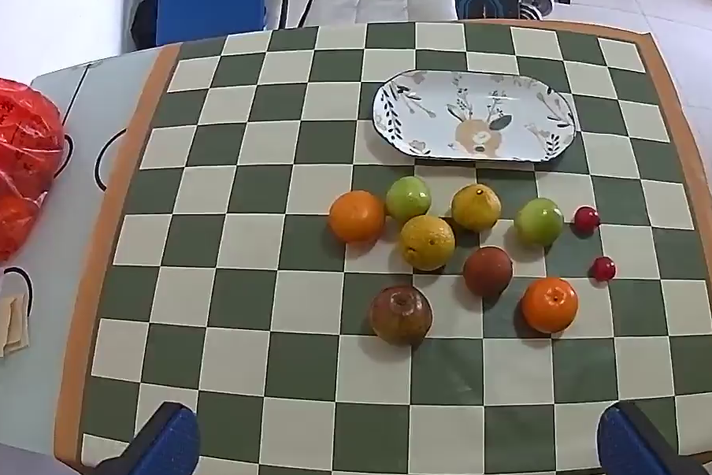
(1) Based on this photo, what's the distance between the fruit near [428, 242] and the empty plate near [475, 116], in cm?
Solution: about 23.1 cm
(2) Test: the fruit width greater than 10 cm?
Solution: no
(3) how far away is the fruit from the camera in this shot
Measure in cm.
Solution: about 51.1 cm
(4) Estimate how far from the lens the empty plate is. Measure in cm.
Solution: about 63.6 cm
